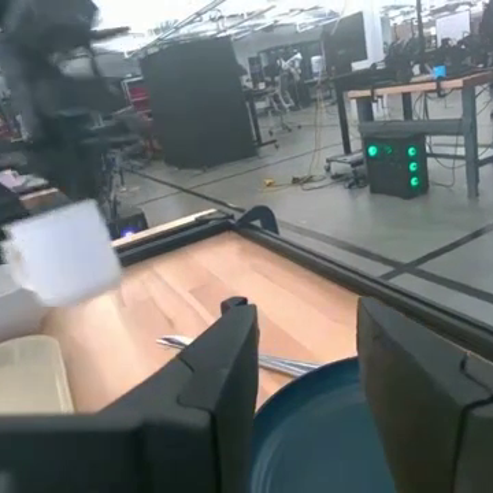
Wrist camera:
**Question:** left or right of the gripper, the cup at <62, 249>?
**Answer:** From what I can see, left.

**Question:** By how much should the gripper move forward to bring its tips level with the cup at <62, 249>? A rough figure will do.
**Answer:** It's 29 centimeters.

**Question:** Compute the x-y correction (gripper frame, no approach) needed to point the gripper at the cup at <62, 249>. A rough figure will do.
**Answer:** Move the gripper 21 centimeters to the left and 9 centimeters down.

